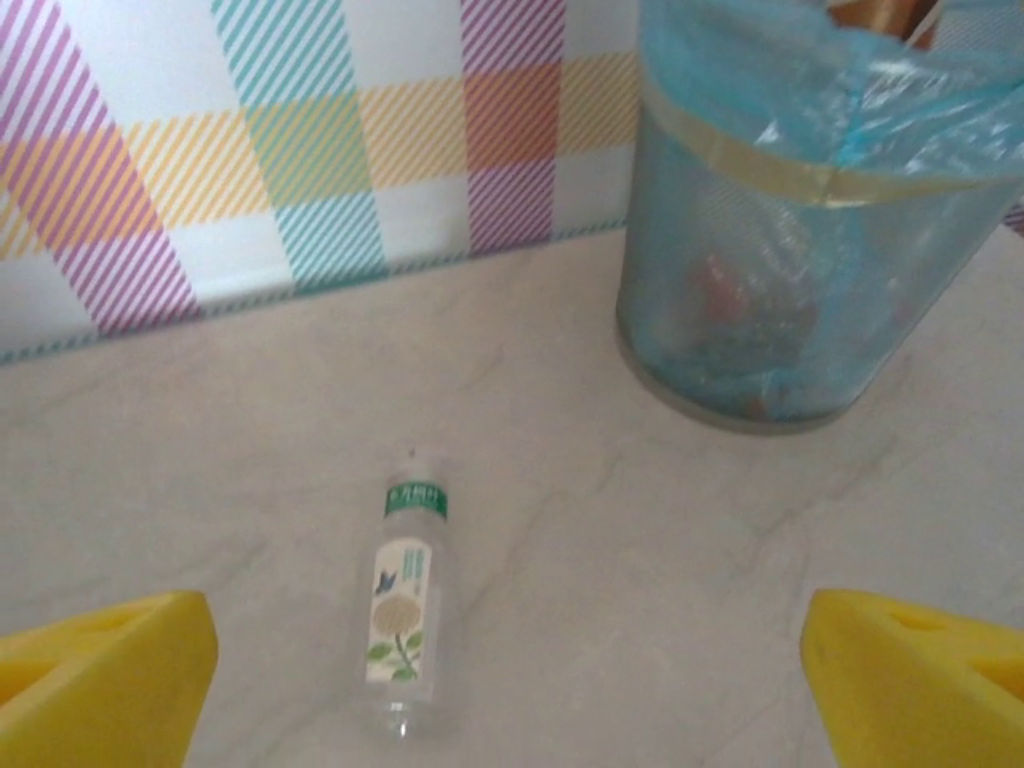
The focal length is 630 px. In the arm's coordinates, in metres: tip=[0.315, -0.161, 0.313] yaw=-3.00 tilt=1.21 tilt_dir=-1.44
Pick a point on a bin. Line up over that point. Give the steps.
Bin: at (800, 240)
Going straight down, the gripper lands: below the picture
Gap right in the picture ≈ 0.168 m
Gap up in the picture ≈ 0.254 m
Picture right, in the arm's axes = (cos(yaw), sin(yaw)) = (cos(-3.00), sin(-3.00)) = (-0.990, -0.141)
Picture up, in the arm's axes = (-sin(yaw), cos(yaw)) = (0.141, -0.990)
Move = gap right · picture right + gap up · picture up = 0.168 · (-0.990, -0.141) + 0.254 · (0.141, -0.990) = (-0.131, -0.275) m
Target = tip + move = (0.315, -0.161) + (-0.131, -0.275) = (0.184, -0.436) m
Distance to move = √((-0.131)² + (-0.275)²) = 0.305 m
Lined up before moving (within 0.02 m)? 0.305 ≥ 0.02, so no
